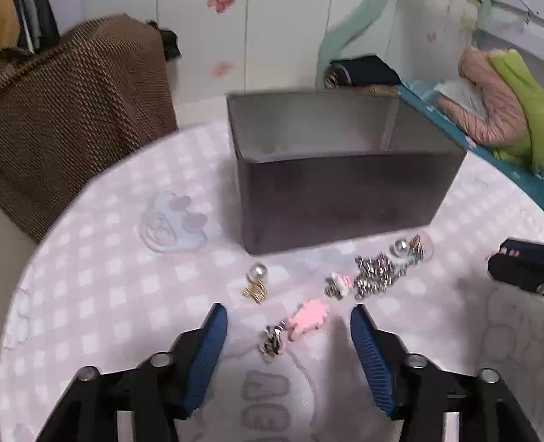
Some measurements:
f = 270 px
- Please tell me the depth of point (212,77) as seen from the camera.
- ~111.8 cm.
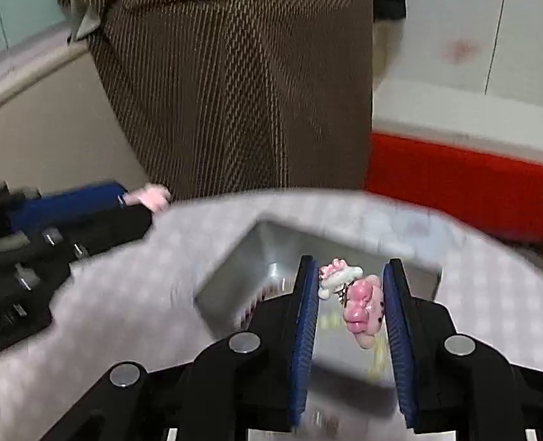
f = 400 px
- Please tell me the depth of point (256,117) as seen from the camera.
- ~68.8 cm.
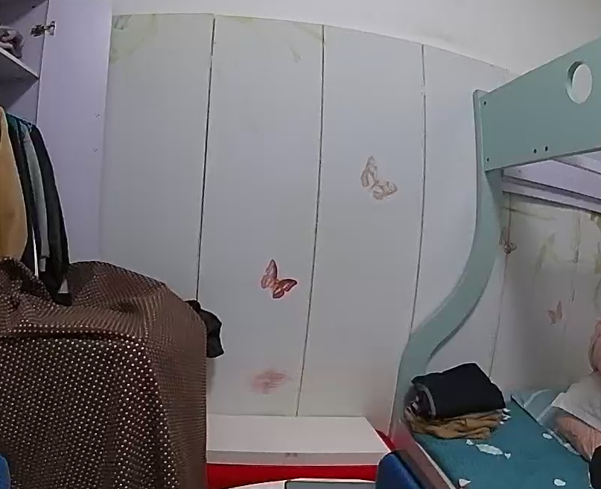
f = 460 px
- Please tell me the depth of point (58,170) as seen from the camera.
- ~137.7 cm.
